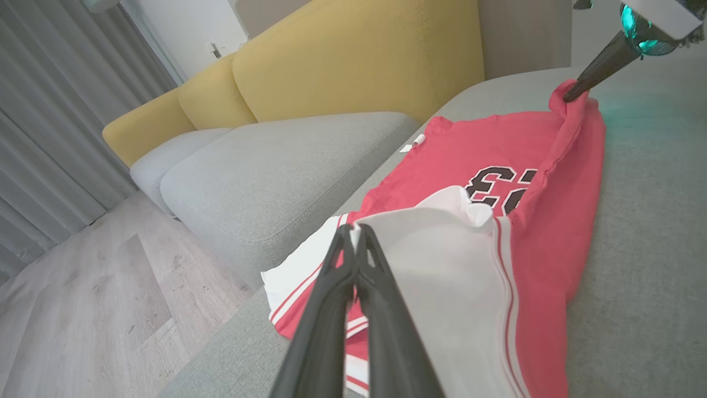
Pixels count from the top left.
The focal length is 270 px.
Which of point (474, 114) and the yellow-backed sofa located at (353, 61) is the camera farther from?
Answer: the yellow-backed sofa located at (353, 61)
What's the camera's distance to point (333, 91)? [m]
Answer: about 0.93 metres
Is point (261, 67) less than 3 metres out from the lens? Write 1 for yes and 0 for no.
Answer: 1
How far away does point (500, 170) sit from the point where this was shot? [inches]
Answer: about 12 inches
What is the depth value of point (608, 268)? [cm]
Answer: about 19 centimetres
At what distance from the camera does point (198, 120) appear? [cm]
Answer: about 207 centimetres
